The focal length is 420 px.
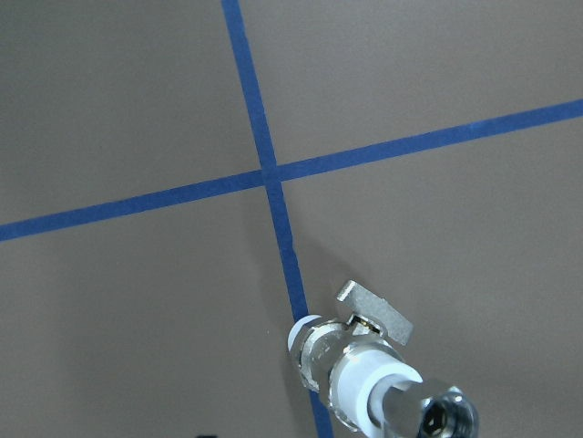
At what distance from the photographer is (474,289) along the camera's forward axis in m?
0.261

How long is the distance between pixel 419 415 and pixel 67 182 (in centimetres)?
23.6

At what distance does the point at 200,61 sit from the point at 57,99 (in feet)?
0.300

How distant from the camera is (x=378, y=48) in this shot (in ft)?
0.817

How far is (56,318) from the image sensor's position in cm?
27.1

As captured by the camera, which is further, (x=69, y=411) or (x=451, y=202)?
(x=69, y=411)

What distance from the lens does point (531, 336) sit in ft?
0.863

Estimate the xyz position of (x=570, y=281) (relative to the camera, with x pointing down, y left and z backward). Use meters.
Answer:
(0.040, -0.173, -0.259)

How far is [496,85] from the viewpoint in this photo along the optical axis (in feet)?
0.818

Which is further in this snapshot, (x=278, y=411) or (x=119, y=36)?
(x=278, y=411)

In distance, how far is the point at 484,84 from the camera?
0.249 m

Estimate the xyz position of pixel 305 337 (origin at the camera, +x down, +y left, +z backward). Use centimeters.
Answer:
(6.7, -0.8, -23.7)

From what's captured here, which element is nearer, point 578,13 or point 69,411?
point 578,13

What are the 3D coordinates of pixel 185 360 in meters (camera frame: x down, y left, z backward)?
(0.092, 0.069, -0.271)

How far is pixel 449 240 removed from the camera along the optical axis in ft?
0.849

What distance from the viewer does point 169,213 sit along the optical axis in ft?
0.859

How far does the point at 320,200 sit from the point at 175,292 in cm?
10.9

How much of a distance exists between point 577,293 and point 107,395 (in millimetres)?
307

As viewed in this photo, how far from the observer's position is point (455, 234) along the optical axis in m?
0.258

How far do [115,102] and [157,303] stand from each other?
12.7 centimetres

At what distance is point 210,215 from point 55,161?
0.102 m
